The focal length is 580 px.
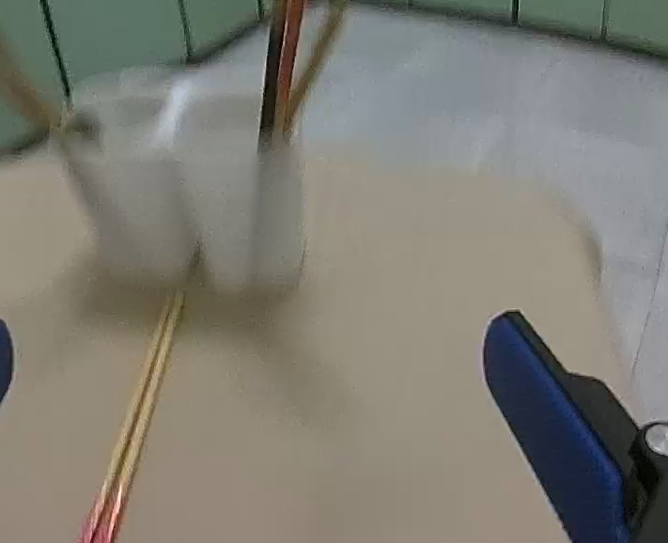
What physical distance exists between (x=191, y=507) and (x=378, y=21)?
2.265 metres

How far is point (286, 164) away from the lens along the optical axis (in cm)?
32.1

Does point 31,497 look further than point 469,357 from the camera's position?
No

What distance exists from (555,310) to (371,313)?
0.399ft

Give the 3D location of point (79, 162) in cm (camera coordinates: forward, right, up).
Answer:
(31.2, -15.0, 6.2)

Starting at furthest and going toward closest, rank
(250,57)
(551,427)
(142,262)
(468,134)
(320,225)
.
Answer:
1. (250,57)
2. (468,134)
3. (320,225)
4. (142,262)
5. (551,427)

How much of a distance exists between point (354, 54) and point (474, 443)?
73.18 inches

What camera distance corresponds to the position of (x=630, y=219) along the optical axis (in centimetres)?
120.0

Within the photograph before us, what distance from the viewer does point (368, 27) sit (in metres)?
2.157

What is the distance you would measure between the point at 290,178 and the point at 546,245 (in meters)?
0.199

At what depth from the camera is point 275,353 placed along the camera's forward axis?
0.347 meters

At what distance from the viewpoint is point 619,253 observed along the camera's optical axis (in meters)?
1.127

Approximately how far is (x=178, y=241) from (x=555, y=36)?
2.094m

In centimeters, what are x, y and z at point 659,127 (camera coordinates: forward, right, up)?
(147.8, 97.8, 37.1)

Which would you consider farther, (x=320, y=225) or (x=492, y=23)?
(x=492, y=23)

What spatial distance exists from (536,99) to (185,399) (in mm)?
1595

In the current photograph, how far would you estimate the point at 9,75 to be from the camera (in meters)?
0.261

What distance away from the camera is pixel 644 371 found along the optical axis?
910mm

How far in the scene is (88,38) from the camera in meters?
1.539

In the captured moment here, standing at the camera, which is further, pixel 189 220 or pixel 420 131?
pixel 420 131

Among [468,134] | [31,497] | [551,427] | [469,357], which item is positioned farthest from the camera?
[468,134]

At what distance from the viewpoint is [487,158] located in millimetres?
1412

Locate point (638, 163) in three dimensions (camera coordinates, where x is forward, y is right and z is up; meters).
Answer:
(1.354, 0.811, 0.242)
